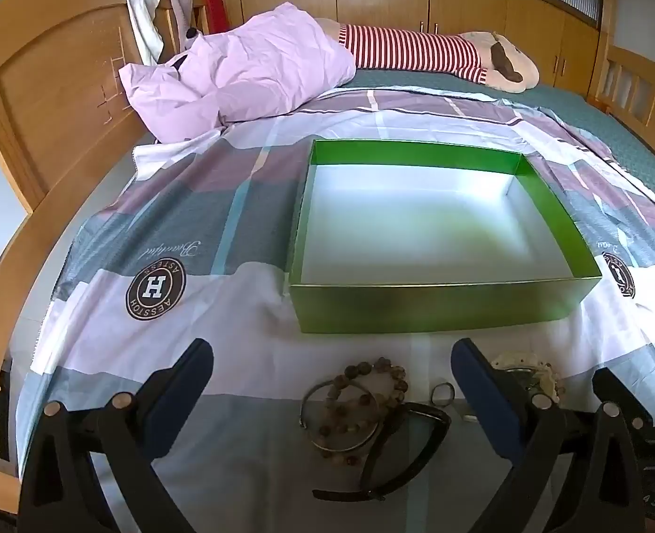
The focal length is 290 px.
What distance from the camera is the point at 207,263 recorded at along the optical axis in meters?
0.297

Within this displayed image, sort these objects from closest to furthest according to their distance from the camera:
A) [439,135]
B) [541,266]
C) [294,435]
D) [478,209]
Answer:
1. [294,435]
2. [541,266]
3. [478,209]
4. [439,135]

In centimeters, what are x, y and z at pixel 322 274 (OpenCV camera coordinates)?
(-0.5, 0.8, 28.2)

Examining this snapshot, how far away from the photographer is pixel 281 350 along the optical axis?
0.233m

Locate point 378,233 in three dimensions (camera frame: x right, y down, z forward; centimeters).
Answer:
(5.6, -3.6, 31.4)

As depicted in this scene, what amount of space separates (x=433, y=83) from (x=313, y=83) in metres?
0.422

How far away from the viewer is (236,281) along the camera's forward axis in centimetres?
26.9

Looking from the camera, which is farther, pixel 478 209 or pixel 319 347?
pixel 478 209

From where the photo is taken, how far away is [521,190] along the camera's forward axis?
0.309 m

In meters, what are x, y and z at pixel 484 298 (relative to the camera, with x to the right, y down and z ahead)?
(0.116, 0.025, 0.193)

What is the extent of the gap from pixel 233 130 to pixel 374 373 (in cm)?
46.7

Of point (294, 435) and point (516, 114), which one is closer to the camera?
point (294, 435)

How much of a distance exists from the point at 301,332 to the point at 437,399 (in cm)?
12.6

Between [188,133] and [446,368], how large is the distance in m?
0.511

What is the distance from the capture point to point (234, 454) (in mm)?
178

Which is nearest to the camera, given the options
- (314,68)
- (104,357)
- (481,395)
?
(481,395)

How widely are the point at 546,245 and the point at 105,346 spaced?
1.634ft

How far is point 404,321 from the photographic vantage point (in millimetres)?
221

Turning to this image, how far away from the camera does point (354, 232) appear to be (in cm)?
31.7

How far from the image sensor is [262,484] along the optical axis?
16.4 centimetres

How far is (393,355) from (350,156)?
0.229 m

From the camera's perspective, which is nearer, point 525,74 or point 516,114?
point 516,114

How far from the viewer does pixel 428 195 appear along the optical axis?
1.152ft
